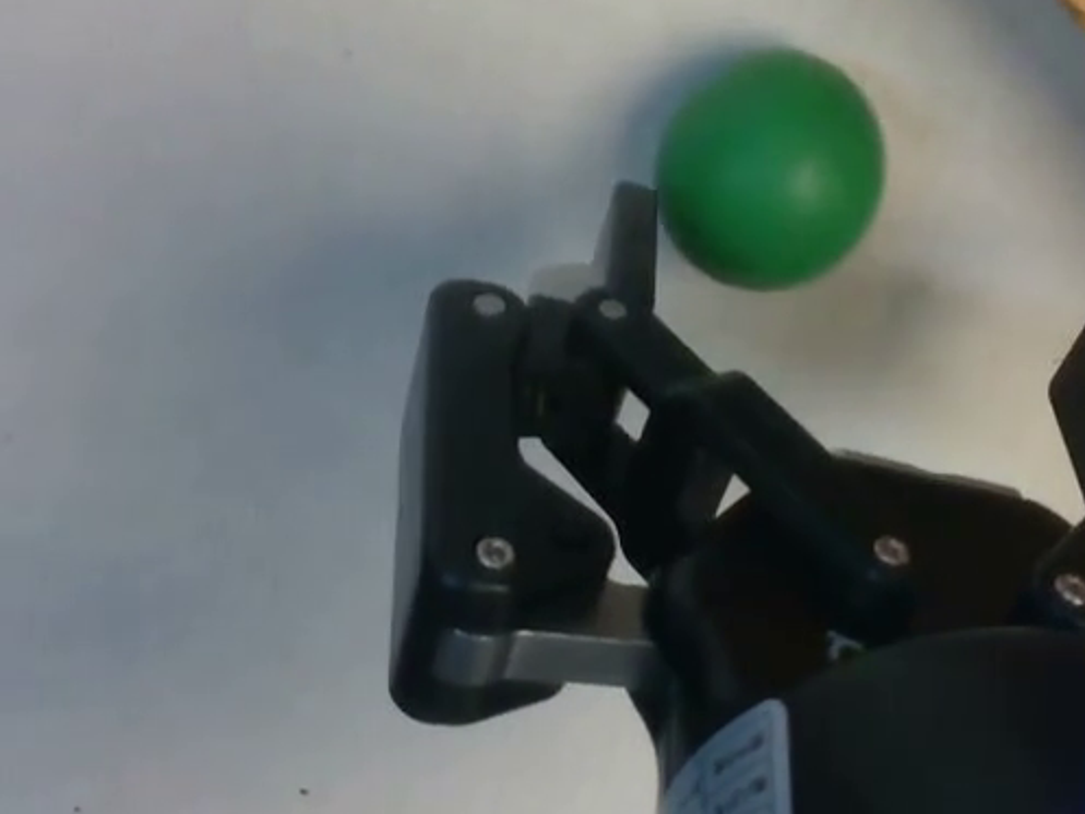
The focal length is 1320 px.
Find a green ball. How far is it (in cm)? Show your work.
Position in the image: (771, 166)
Edge pixels: (684, 256), (856, 85)
Size in pixels = sqrt((856 - 684)^2 + (256 - 85)^2) = 243 px
Real size: about 4.4 cm
Depth = focal length * real size / size in pixels = 1320 * 4.4 / 243 = 23.9 cm
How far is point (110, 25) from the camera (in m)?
0.25
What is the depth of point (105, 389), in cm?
30.5
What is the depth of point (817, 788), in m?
0.11
